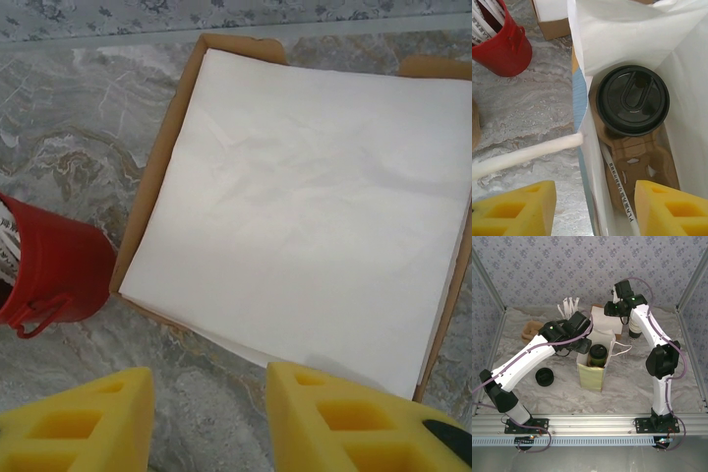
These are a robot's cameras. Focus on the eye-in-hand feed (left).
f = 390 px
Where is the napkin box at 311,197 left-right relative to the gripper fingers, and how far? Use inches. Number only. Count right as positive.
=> 2.8
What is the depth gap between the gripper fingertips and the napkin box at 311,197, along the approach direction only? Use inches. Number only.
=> 7.0
